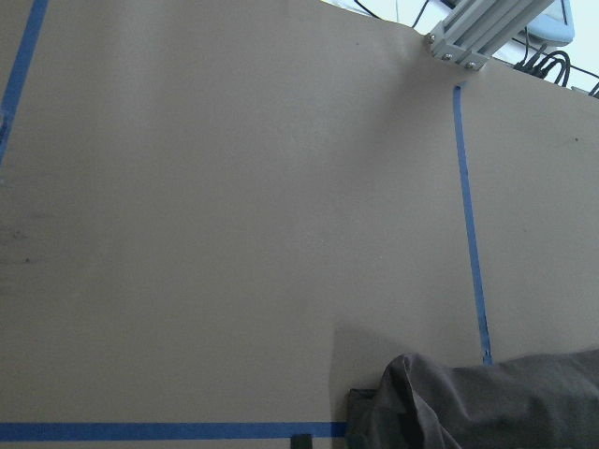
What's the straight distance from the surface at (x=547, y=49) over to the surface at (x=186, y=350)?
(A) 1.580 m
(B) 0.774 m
(B) 0.774 m
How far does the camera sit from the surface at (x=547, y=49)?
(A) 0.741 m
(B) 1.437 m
(A) 0.741 m
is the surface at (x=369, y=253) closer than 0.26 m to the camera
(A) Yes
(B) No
(B) No
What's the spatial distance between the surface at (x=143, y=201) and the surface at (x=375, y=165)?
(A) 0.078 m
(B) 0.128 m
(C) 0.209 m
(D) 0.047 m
(C) 0.209 m
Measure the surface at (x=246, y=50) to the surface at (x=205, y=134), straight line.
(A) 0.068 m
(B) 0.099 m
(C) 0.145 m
(B) 0.099 m
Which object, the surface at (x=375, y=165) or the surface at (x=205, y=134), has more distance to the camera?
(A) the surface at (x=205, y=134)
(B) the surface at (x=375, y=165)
(B) the surface at (x=375, y=165)
